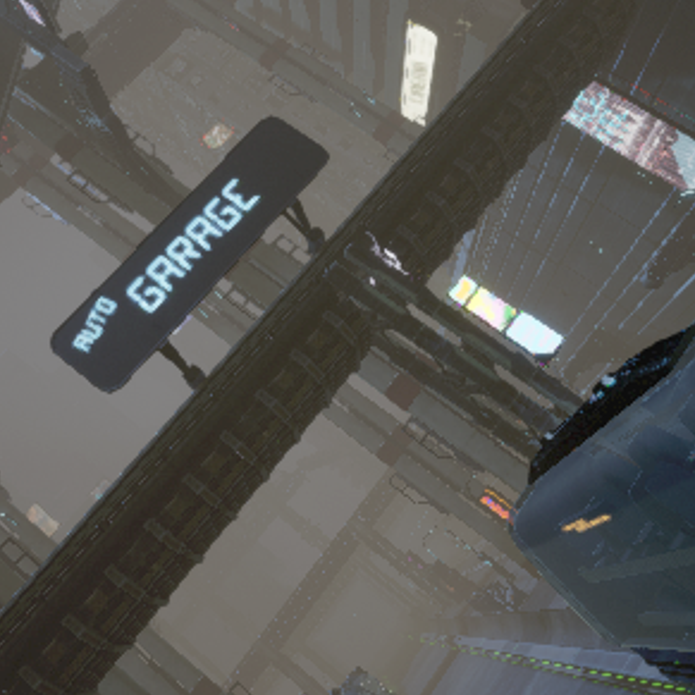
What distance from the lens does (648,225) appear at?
1260 inches

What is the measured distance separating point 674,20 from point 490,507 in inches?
813

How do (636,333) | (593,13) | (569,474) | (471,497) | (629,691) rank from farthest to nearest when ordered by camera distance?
(636,333) → (471,497) → (593,13) → (629,691) → (569,474)

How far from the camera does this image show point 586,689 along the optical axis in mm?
24515

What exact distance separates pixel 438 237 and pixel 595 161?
43.8 feet

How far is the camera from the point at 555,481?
540 inches

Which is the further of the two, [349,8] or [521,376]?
[349,8]

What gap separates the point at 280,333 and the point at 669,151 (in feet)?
58.2

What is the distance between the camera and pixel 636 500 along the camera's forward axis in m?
8.94

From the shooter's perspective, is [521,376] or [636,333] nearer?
[521,376]

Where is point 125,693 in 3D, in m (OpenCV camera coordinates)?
(-7.52, 11.75, 26.00)

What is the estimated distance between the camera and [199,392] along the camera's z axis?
60.1 ft

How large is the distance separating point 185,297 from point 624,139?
19593 millimetres

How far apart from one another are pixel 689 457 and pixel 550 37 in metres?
16.2

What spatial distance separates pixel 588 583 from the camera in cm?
1310

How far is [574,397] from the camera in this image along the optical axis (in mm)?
19360

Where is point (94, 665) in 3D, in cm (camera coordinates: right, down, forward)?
(-581, 731, 1764)

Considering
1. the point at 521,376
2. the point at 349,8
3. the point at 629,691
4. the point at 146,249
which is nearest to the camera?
the point at 146,249

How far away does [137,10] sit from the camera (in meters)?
51.7

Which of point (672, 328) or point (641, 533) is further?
point (672, 328)

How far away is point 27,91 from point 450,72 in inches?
1192

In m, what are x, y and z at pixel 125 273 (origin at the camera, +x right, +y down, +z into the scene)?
(-5.07, -1.69, 17.54)

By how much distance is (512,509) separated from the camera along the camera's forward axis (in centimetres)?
3186
